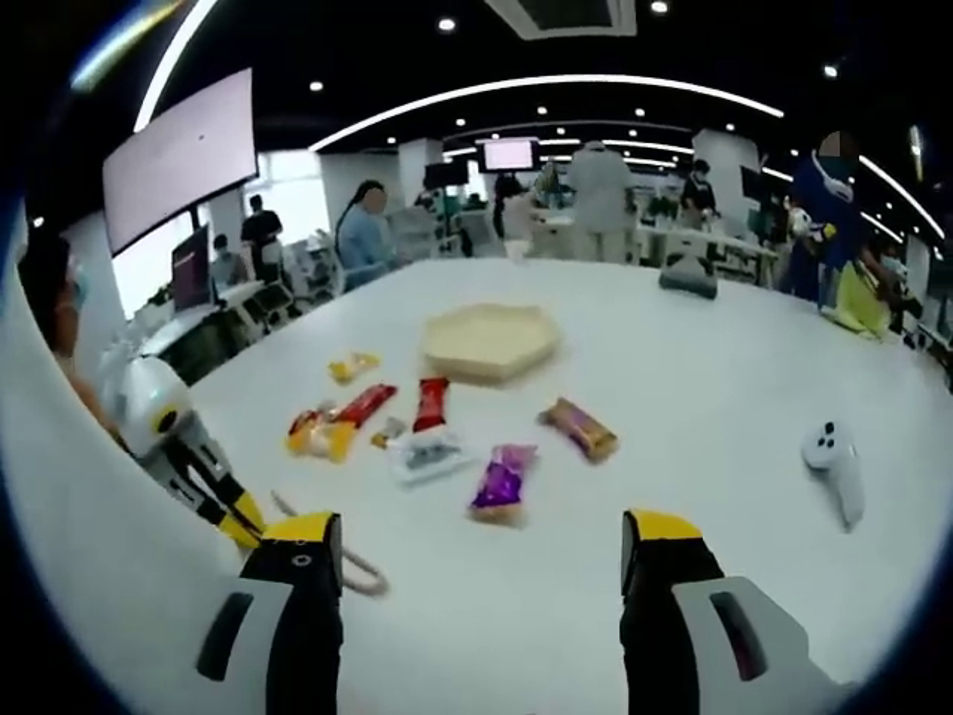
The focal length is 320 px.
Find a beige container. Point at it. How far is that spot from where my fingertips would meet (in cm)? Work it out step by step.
Where the fingertips would meet: pixel (508, 497), depth: about 12.8 cm
Beige container: pixel (484, 341), depth: about 49.4 cm
Ahead = object depth - fingertip depth = 49.4 - 12.8 = 36.6 cm
Right of the fingertips: about -0.8 cm
Down from the fingertips: about -9.8 cm
Distance = sqrt(ahead^2 + right^2 + down^2) = sqrt(36.6^2 + (-0.8)^2 + (-9.8)^2) = 37.9 cm
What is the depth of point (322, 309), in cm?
79.6
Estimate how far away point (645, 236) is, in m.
2.530
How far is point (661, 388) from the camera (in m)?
0.354
